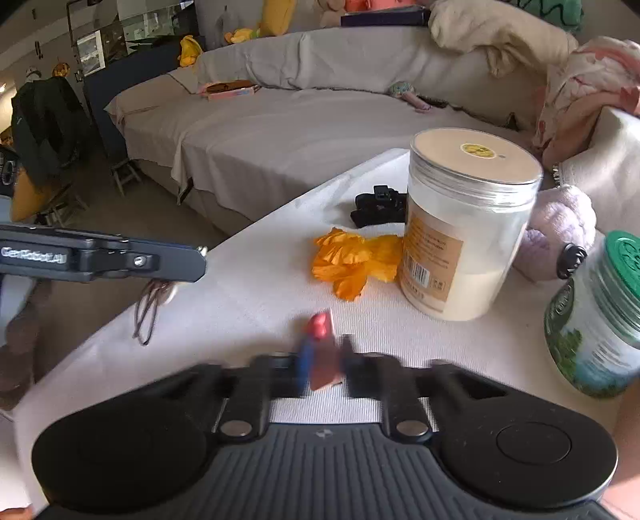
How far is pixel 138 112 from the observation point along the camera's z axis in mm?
1416

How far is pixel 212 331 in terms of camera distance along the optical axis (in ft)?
0.632

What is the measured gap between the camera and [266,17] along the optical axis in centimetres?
109.9

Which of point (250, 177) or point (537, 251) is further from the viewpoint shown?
point (250, 177)

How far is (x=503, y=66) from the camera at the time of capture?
1.875ft

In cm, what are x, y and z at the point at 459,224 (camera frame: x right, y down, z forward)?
(6.5, -2.3, 13.4)

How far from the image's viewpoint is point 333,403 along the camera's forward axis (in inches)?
5.99

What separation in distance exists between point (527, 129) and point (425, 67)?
1.210 feet

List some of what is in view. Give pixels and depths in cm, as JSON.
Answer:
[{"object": "orange fabric flower", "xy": [352, 264], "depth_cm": 20.0}, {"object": "lilac plush", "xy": [560, 228], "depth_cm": 14.9}, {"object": "black clip", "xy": [378, 204], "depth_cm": 25.2}]

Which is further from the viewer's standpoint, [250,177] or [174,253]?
[250,177]

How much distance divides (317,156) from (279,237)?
0.355 metres

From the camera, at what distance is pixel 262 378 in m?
0.078

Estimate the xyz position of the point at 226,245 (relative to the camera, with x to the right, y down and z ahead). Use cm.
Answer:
(-8.9, -2.4, 25.9)

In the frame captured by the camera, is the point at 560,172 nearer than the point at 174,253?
No

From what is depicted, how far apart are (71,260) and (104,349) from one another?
0.133 meters

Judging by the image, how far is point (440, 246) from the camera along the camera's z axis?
0.149 m

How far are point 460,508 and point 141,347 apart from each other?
21.7 cm

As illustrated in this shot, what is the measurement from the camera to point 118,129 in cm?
147.2
